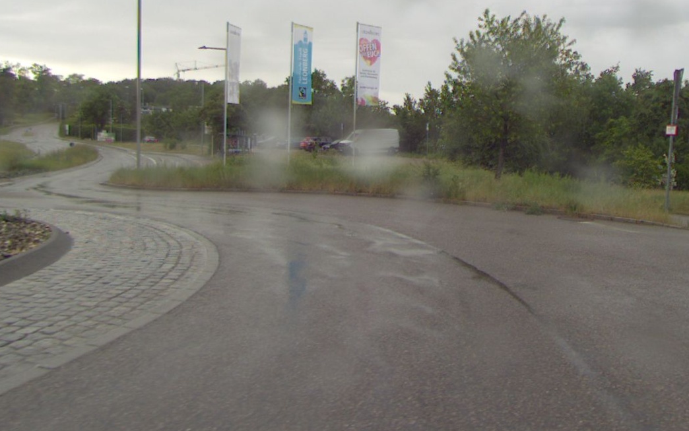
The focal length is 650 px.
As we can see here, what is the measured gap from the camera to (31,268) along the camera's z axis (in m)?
7.32

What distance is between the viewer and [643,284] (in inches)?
274

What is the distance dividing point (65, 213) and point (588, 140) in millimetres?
45727

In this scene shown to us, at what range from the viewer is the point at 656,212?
13.4 m

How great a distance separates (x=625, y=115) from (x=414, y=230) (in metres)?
41.1

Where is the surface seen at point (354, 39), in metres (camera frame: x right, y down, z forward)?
(0.50, -8.76, 33.06)

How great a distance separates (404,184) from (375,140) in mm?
44039

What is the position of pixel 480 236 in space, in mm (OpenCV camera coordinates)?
(2149, 313, 10189)

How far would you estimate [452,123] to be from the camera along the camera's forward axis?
149 feet

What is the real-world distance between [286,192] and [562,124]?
41.5 meters

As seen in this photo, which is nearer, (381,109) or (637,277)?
(637,277)

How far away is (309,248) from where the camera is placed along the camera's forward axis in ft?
29.5

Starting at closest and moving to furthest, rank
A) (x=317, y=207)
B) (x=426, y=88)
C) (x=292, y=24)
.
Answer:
(x=317, y=207) → (x=292, y=24) → (x=426, y=88)

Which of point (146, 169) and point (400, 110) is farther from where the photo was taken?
point (400, 110)

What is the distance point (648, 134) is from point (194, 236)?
4255cm

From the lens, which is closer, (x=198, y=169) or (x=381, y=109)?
(x=198, y=169)

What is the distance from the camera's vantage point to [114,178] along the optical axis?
26991 mm

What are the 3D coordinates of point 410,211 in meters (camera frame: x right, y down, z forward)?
(1.37, -0.08, 13.26)

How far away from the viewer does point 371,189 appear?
61.7ft

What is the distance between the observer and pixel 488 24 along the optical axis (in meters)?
25.8

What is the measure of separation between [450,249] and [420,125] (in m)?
57.2

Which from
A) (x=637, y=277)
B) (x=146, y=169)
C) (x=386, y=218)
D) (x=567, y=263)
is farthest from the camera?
(x=146, y=169)

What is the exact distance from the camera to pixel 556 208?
547 inches
